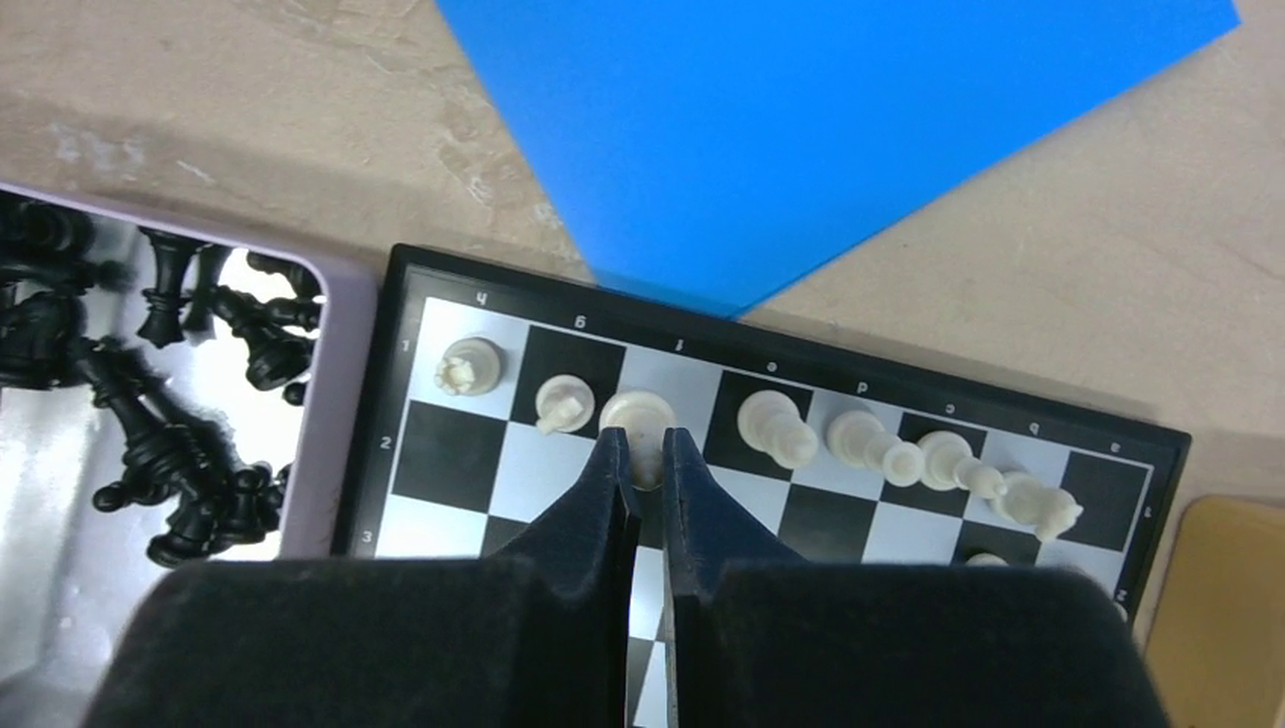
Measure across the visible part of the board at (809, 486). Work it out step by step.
True size ≈ 27.8 cm
Endpoints: (364, 397), (1152, 555)
Size in pixels = √((1152 − 364)² + (555 − 397)²) = 804 px
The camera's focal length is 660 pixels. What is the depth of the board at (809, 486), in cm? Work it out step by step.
Depth = focal length × true size ÷ size in pixels = 660 × 27.8 ÷ 804 = 22.8 cm
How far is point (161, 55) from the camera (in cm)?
20.6
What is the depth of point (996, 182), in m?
0.231
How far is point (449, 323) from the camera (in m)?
0.205
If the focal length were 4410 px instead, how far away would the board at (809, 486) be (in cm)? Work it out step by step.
Depth = focal length × true size ÷ size in pixels = 4410 × 27.8 ÷ 804 = 152.5 cm
